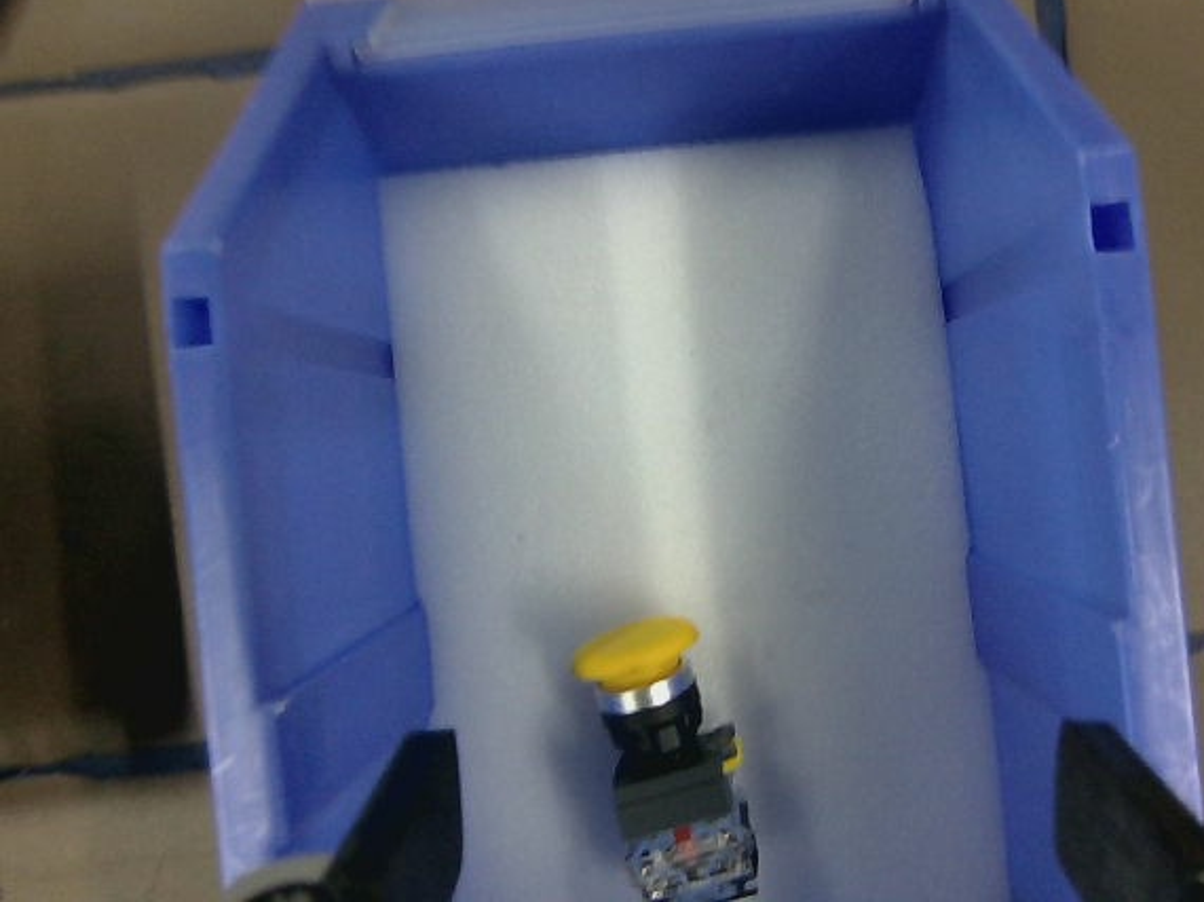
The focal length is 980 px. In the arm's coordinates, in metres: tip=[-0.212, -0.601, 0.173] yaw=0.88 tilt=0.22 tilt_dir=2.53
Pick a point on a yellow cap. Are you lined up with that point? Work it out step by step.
Yellow cap: at (630, 658)
Where the gripper would land: (730, 628)
Offset right in the image ≈ -0.029 m
Offset up in the image ≈ -0.004 m
Image right, in the arm's axes = (cos(yaw), sin(yaw)) = (cos(0.88), sin(0.88)) = (0.637, 0.771)
Image up, in the arm's axes = (-sin(yaw), cos(yaw)) = (-0.771, 0.637)
Move = offset right × image right + offset up × image up = -0.029 × (0.637, 0.771) + (-0.004) × (-0.771, 0.637) = (-0.015, -0.025) m
Target = tip + move = (-0.212, -0.601) + (-0.015, -0.025) = (-0.227, -0.626) m
Length of the move = √((-0.015)² + (-0.025)²) = 0.029 m
Lined up (within 0.02 m)? 0.029 ≥ 0.02, so no
